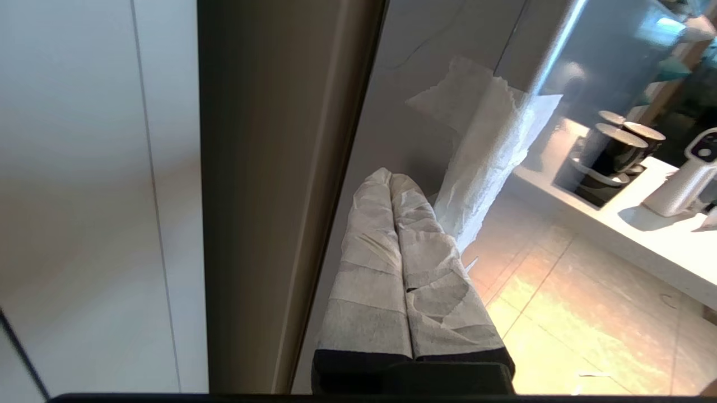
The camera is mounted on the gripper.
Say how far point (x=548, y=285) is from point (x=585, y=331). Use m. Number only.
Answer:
0.26
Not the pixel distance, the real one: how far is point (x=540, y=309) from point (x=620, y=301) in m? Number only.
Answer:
0.48
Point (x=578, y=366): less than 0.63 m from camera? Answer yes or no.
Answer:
No
